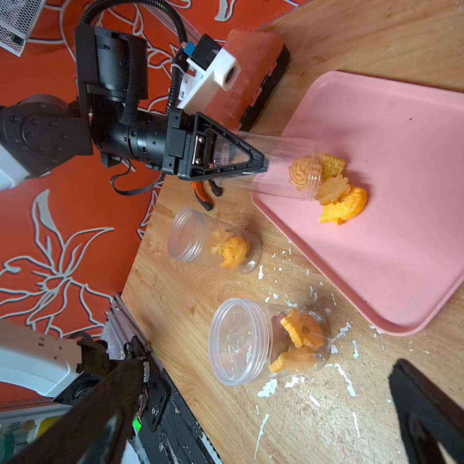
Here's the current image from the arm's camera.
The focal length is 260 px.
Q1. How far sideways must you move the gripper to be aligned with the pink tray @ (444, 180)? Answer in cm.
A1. 17.3 cm right

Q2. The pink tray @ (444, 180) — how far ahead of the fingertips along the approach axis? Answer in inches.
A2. 7.3 in

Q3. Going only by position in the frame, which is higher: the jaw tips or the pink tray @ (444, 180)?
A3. the pink tray @ (444, 180)

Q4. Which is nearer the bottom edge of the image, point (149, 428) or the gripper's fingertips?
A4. point (149, 428)

